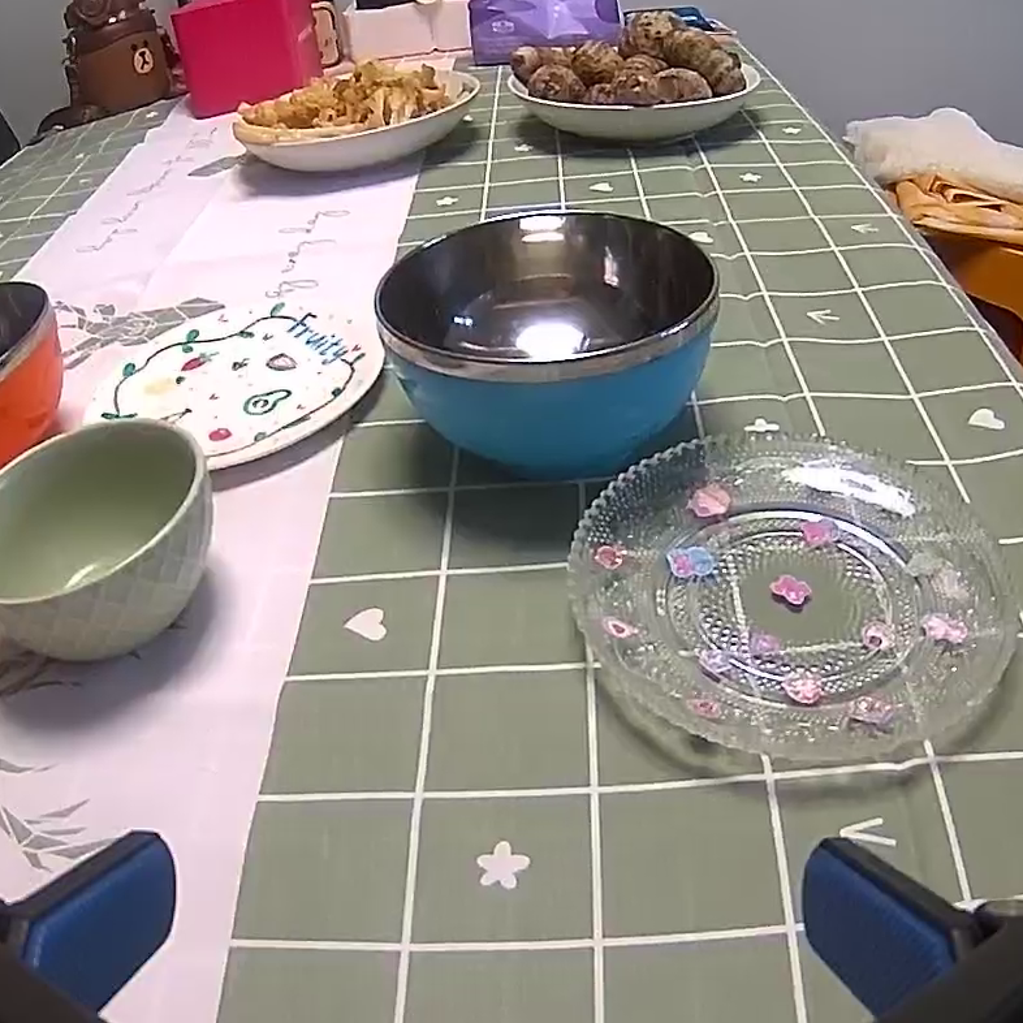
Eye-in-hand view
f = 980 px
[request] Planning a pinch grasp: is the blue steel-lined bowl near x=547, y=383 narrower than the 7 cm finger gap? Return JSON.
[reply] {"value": false}
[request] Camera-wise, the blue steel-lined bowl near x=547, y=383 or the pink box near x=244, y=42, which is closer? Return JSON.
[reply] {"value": "blue steel-lined bowl"}
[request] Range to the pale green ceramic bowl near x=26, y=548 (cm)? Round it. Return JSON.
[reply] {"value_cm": 34}
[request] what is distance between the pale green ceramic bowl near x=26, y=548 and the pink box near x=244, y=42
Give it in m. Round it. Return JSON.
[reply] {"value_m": 0.70}
